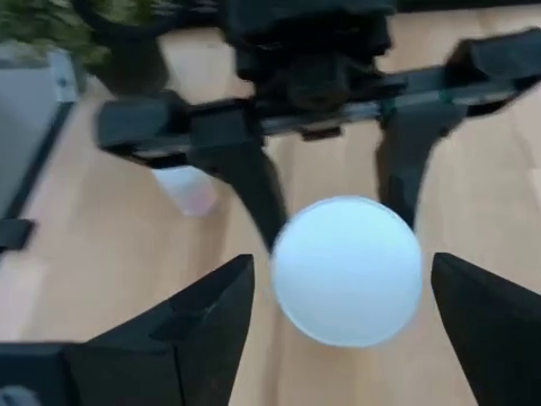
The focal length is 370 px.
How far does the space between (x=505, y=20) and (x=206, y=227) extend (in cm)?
36.1

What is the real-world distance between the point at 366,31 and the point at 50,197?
310mm

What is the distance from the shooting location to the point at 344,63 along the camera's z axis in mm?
137

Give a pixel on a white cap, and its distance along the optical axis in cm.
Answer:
[346,271], 10.6 cm

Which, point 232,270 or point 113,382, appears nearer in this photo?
point 113,382

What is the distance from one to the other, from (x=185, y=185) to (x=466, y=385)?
8.62 inches

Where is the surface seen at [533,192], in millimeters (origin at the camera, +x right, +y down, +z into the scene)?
(197, -8, 254)

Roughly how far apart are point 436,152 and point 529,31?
0.170 meters

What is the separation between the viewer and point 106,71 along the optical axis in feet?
1.136

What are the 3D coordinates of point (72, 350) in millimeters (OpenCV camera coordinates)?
(-20, 15, 39)

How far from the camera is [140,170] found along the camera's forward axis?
1.096 feet

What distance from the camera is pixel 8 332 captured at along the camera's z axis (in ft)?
0.909

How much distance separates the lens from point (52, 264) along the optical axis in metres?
0.300

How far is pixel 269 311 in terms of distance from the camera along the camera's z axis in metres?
0.248

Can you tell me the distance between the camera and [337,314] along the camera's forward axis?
0.103m

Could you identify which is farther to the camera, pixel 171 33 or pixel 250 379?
pixel 171 33

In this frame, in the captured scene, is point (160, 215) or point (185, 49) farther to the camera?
point (185, 49)

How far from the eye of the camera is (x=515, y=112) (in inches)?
11.54
